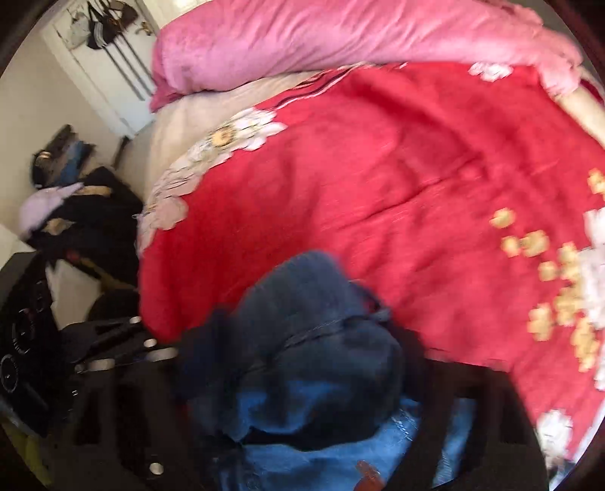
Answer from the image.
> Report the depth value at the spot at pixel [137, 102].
62.7 in from the camera.
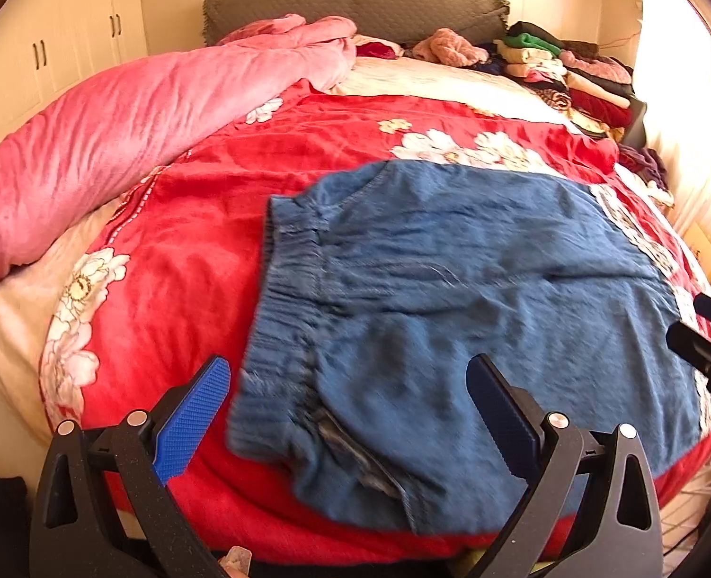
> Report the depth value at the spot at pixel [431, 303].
7.0 in from the camera.
